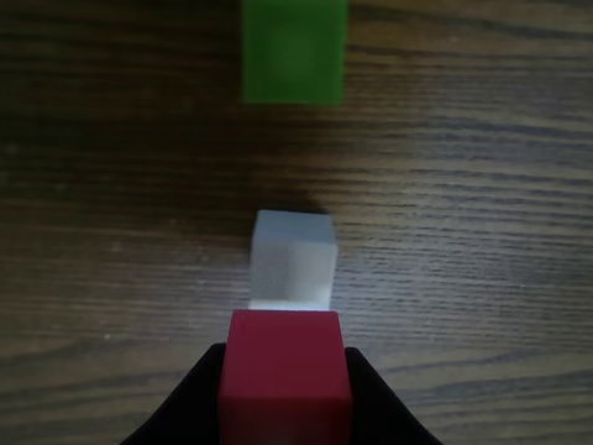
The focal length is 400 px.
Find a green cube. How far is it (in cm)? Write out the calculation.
Location: (290, 51)
Edge pixels: (242, 52), (344, 52)
Size in pixels = 344 - 242 = 102 px
True size ~ 2.6 cm
Depth = focal length * true size / size in pixels = 400 * 2.6 / 102 = 10.2 cm
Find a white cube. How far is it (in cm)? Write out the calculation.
Location: (294, 252)
Edge pixels: (250, 258), (336, 262)
Size in pixels = sqrt((336 - 250)**2 + (262 - 258)**2) = 86 px
True size ~ 2.6 cm
Depth = focal length * true size / size in pixels = 400 * 2.6 / 86 = 12.1 cm
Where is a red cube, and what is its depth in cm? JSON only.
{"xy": [284, 383], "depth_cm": 7.7}
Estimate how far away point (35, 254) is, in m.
0.15
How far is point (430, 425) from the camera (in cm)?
17.6
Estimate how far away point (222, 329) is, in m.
0.16
